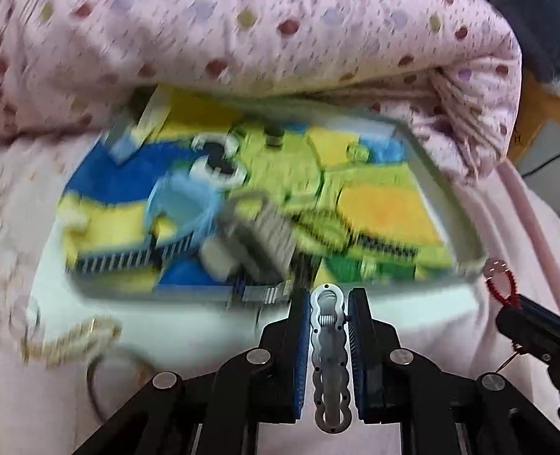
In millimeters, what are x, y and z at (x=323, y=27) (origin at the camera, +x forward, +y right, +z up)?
(229, 32, 178)

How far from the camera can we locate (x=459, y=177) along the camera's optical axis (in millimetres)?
363

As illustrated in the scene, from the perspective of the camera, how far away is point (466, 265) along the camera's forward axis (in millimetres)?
212

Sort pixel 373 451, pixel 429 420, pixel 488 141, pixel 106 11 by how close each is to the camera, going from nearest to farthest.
1. pixel 429 420
2. pixel 373 451
3. pixel 106 11
4. pixel 488 141

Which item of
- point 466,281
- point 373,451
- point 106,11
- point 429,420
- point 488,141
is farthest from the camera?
point 488,141

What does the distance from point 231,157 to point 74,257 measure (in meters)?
0.188

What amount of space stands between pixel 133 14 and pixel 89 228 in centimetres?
16.8

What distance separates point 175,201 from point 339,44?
7.77 inches

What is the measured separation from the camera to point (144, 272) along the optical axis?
17.4cm

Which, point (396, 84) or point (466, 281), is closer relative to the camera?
point (466, 281)

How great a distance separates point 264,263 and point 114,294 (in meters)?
0.100

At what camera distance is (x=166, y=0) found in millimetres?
187

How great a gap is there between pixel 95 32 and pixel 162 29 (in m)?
0.060

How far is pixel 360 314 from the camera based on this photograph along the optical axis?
0.315 ft

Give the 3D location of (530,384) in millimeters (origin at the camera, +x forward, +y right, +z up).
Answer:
(176, 215, -146)

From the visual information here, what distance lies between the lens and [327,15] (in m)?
0.223

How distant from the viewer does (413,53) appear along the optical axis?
0.853 ft

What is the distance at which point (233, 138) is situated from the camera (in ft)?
1.064

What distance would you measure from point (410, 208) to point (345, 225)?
9.3 centimetres

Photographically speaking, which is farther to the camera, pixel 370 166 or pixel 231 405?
pixel 370 166

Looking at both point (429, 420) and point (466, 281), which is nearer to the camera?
point (429, 420)

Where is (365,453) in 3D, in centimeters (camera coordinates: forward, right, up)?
(14.6, 4.7, -14.1)

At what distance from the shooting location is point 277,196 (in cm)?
28.1
